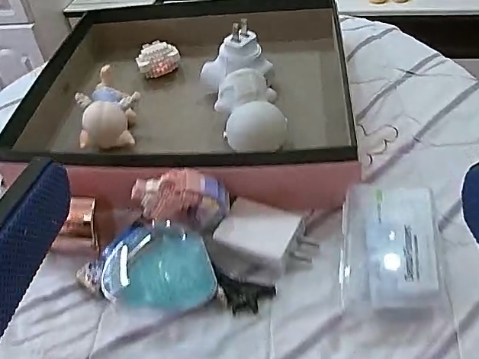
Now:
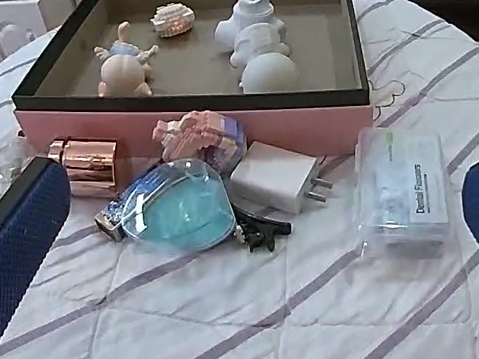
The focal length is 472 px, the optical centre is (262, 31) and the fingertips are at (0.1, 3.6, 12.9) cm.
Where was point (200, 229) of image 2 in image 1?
[182, 290]
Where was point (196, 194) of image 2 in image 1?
[176, 253]
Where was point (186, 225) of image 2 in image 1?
[167, 286]
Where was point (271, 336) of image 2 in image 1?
out of view
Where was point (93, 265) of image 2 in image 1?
[75, 324]
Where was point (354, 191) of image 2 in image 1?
[341, 251]
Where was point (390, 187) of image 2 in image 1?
[379, 249]
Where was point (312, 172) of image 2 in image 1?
[298, 231]
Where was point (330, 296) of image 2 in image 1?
out of view
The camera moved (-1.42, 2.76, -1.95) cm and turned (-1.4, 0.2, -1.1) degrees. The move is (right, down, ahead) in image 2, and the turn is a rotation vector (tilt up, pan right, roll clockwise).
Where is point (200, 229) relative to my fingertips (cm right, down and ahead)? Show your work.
Match in image 1: (182, 290)
Lens distortion: too large to triangulate
Estimated depth ≈ 27.8 cm
Right of the camera ≈ -3.9 cm
Down from the camera ≈ 12.5 cm
Offset = (right, down, depth) - fingertips = (-3.9, 12.5, 27.8) - (0.1, 3.6, 12.9) = (-4.0, 8.9, 14.9) cm
Would the fingertips close on that exact spot? no
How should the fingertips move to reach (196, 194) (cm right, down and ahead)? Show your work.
Match in image 1: (176, 253)
Lens distortion: too large to triangulate
Estimated depth ≈ 29.3 cm
Right of the camera ≈ -4.3 cm
Down from the camera ≈ 10.7 cm
Offset = (right, down, depth) - fingertips = (-4.3, 10.7, 29.3) - (0.1, 3.6, 12.9) = (-4.4, 7.1, 16.4) cm
Would the fingertips close on that exact spot? no
